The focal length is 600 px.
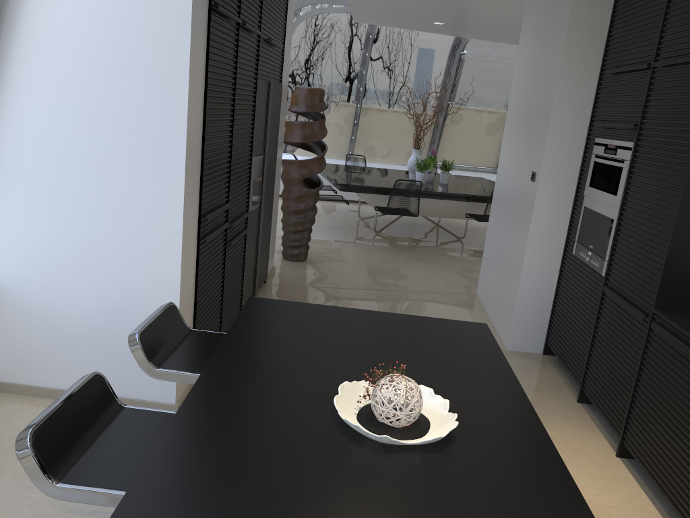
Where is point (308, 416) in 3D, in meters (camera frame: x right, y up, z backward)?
(-0.10, -0.42, -1.61)

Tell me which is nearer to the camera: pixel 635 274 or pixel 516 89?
pixel 635 274

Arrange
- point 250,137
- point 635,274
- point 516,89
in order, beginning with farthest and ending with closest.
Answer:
point 516,89 → point 250,137 → point 635,274

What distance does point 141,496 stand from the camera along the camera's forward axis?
4.01 ft

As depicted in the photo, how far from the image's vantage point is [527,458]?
60.1 inches

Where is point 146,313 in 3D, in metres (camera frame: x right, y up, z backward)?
(-1.01, -0.28, -3.05)

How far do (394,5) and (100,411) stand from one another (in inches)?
259

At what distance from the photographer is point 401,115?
10.9 m

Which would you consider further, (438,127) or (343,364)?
(438,127)

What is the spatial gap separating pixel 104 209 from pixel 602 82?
10.7ft

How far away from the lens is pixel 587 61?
161 inches

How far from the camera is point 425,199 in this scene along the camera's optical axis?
7.95 metres

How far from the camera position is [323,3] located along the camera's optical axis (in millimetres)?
8313

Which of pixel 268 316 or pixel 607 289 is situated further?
pixel 607 289

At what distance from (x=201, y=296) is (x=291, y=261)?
10.1ft

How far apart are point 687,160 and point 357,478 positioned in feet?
7.96

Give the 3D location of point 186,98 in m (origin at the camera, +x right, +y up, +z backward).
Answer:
(-0.74, 0.75, -2.79)

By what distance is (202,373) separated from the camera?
70.4 inches

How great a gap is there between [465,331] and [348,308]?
1.62 feet

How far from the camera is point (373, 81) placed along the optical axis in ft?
34.6

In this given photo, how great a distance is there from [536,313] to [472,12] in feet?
13.5

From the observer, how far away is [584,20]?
4026 mm

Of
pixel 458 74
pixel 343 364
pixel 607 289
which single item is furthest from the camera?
pixel 458 74
